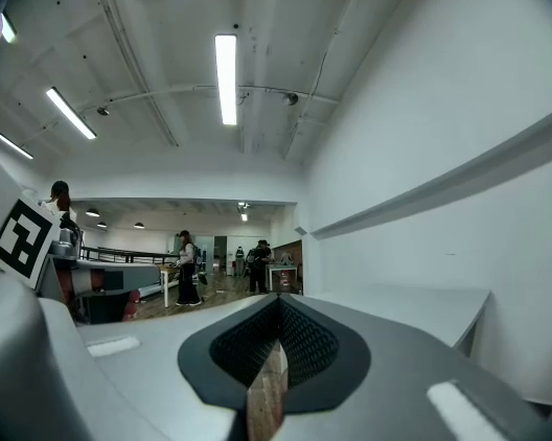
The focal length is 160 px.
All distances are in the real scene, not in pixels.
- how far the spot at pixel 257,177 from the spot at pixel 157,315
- 2.95 m
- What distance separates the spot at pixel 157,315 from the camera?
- 1.97 m
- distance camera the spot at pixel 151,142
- 2.74 m
